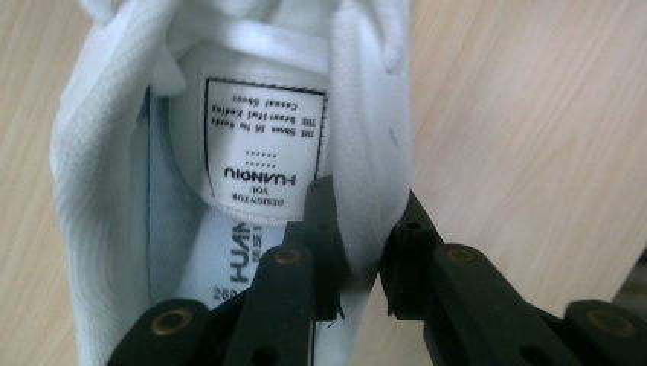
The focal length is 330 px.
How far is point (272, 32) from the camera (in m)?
0.112
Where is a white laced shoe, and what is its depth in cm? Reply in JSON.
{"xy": [234, 98], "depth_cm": 11.8}
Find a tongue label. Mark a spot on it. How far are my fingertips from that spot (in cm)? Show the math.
Where the fingertips would meet: at (353, 202), depth ≈ 11.2 cm
Tongue label: at (263, 133), depth ≈ 12.1 cm
Ahead = object depth − fingertip depth = 12.1 − 11.2 = 0.9 cm
Right of the fingertips ≈ -3.2 cm
Down from the fingertips ≈ -2.5 cm
Distance = √(ahead² + right² + down²) = √(0.9² + (-3.2)² + (-2.5)²) = 4.2 cm
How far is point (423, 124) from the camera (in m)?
0.163
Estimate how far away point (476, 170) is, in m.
0.168
